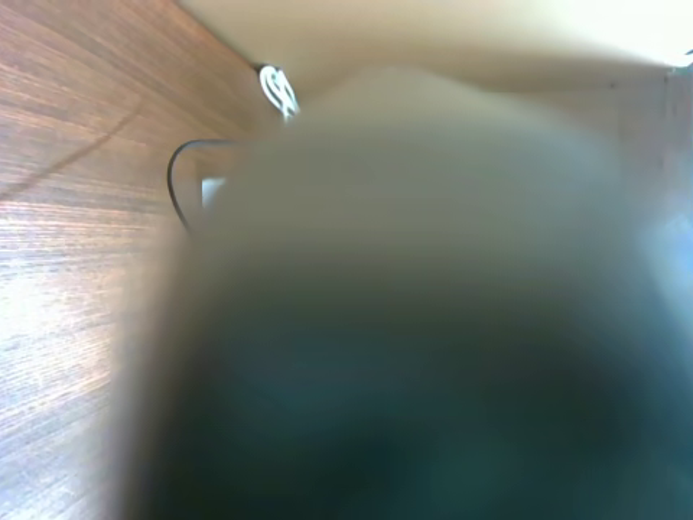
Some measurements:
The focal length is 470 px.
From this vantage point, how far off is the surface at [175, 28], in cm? 53.5 cm
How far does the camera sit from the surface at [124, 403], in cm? 43.9 cm
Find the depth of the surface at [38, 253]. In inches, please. 14.0 in
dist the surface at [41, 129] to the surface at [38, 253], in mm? 91 mm
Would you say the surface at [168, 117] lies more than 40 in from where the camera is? no
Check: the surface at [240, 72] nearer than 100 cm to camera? yes
